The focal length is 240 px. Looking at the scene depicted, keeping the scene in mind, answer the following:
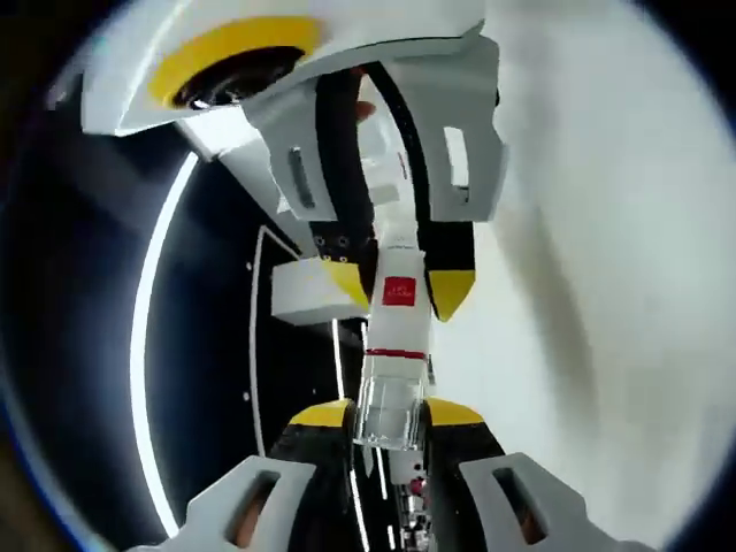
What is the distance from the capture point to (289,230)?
3.438 meters

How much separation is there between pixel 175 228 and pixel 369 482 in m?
5.026

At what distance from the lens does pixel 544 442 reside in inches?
3.75

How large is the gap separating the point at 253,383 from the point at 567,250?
294.6 cm

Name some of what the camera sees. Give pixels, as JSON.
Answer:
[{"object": "bottle", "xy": [393, 322]}, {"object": "white tabletop", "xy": [610, 288]}]

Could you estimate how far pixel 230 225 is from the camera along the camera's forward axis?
2.501m

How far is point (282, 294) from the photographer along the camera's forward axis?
303.2 cm

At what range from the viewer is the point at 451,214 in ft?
0.348

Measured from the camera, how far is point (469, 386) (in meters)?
0.303

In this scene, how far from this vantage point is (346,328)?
17.463 feet

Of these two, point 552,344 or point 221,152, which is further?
point 221,152

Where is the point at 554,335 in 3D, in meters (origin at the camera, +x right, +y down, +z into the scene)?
(0.083, 0.022, 0.092)

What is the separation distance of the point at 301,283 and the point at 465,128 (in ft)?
10.282

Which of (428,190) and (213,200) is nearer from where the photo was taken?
(428,190)

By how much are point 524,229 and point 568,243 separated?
0.037m

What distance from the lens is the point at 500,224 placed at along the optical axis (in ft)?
0.446

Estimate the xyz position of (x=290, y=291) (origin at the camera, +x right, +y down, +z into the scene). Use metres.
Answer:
(-1.172, 0.031, 3.025)
